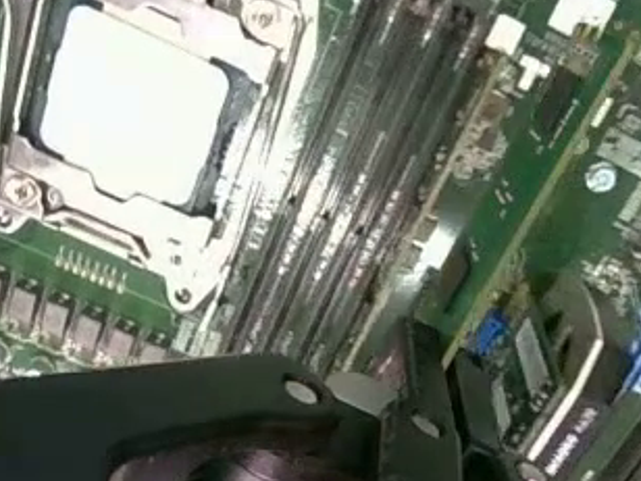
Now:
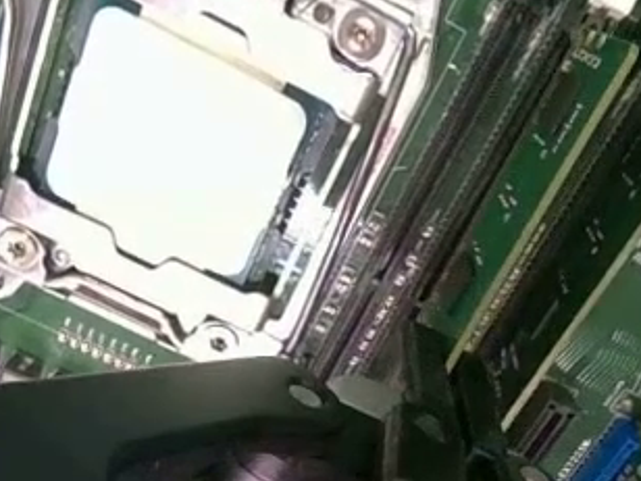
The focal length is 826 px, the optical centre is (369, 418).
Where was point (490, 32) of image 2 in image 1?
[357, 12]
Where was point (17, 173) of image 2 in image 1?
[19, 133]
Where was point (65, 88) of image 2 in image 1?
[51, 67]
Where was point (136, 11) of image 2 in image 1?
[99, 8]
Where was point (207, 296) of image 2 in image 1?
[165, 222]
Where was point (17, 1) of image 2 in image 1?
[14, 4]
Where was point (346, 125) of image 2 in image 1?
[258, 86]
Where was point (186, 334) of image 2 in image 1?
[151, 253]
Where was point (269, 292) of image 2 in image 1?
[212, 217]
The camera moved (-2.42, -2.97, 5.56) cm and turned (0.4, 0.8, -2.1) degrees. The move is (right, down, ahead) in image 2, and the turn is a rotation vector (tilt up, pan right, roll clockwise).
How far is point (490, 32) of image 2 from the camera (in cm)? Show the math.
Same point in image 1: (357, 12)
Lens distortion: small
With the camera's turn undone = (357, 12) rotated by (-0.4, -0.8, 2.1) degrees = (360, 19)
Parallax in x = 360 - 490 = -130 px
Pixels from centre = 360 - 369 = -9 px
Depth = (focal length × move right - pixels from centre × move ahead) / parallax = (826 × (-2.42) - (-9) × 5.56) / (-130) = (-1998.92 - (-50.04)) / (-130) = -1948.88 / (-130) = 15.0 cm
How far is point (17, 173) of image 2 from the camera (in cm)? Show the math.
Same point in image 1: (19, 133)
Lens distortion: small
With the camera's turn undone = (19, 133) rotated by (-0.4, -0.8, 2.1) degrees = (17, 125)
Parallax in y = 125 - 173 = -48 px
Pixels from centre = 125 - 418 = -293 px
Depth = (focal length × move down - pixels from centre × move ahead) / parallax = (826 × (-2.97) - (-293) × 5.56) / (-48) = (-2453.22 - (-1629.08)) / (-48) = -824.14 / (-48) = 17.2 cm
